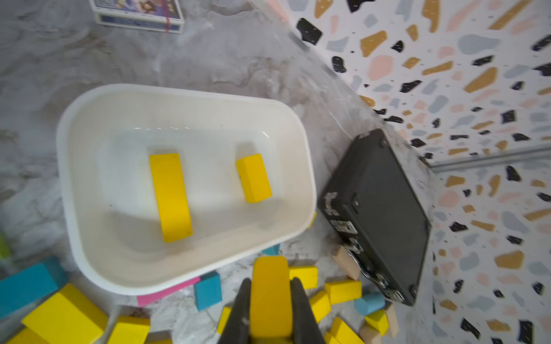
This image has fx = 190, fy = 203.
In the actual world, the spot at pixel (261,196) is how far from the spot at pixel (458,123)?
60.7 centimetres
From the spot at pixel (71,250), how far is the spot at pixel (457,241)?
90.5 centimetres
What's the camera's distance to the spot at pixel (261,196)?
25.3 centimetres
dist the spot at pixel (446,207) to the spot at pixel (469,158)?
16.4 centimetres
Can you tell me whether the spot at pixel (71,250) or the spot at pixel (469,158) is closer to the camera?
the spot at pixel (71,250)
